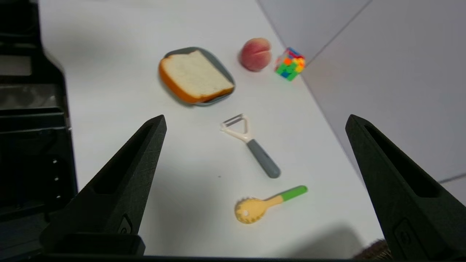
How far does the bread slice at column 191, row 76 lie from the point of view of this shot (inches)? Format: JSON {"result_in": 17.3}
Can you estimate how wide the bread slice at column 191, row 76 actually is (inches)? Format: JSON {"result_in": 4.4}
